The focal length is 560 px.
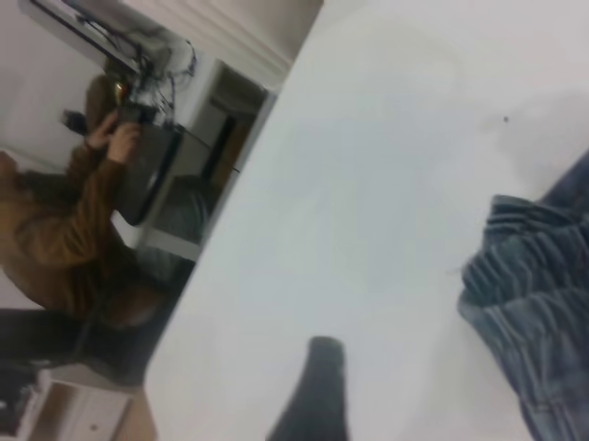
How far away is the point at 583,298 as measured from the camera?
0.256m

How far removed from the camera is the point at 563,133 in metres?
0.304

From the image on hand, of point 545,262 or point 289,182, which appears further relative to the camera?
point 289,182

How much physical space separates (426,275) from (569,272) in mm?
95

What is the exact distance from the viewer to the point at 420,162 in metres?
0.392

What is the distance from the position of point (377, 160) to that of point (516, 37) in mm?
128

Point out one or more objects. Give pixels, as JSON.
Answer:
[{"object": "waistband", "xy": [529, 294]}, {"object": "brown jacket", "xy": [64, 231]}]

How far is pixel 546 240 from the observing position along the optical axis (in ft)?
0.914

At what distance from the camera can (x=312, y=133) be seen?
1.772 ft

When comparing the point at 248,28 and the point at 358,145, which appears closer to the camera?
the point at 358,145

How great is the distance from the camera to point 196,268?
664mm

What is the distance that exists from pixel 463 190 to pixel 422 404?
0.430 feet

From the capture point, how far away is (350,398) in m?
0.368

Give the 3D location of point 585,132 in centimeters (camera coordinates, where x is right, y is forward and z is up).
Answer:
(15.4, 29.3, 4.8)

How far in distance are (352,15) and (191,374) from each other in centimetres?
39.6

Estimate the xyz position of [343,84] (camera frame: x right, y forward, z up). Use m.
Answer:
(0.050, 0.521, 0.132)

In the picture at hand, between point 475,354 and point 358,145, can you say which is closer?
point 475,354

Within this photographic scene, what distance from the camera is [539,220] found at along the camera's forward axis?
0.945ft
